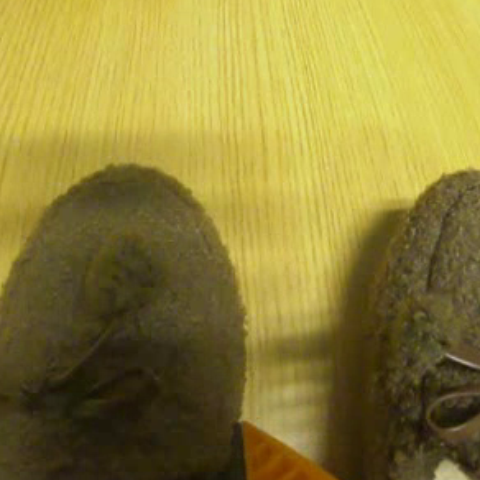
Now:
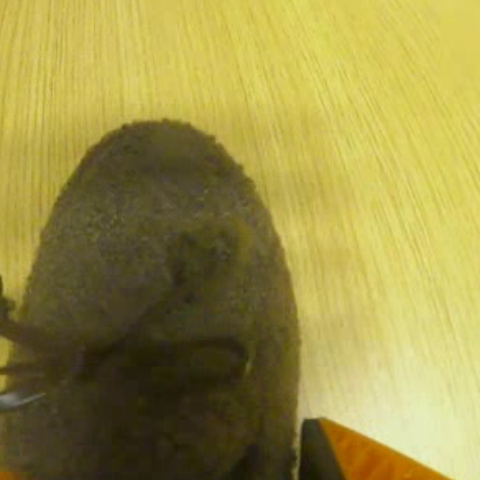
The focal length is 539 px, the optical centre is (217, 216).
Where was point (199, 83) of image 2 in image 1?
[448, 130]
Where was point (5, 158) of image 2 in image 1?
[274, 171]
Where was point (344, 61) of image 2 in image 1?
out of view
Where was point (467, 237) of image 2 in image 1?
out of view
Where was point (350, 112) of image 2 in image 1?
out of view
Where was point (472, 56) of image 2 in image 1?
out of view
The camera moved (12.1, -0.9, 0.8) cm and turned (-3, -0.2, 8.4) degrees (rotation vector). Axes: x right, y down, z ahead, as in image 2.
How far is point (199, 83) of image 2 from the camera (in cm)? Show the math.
In image 1: (448, 130)
Lens distortion: too large to triangulate
Depth by eye ≈ 25.1 cm
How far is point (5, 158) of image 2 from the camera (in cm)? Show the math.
In image 1: (274, 171)
Lens distortion: too large to triangulate
Depth by eye ≈ 23.6 cm
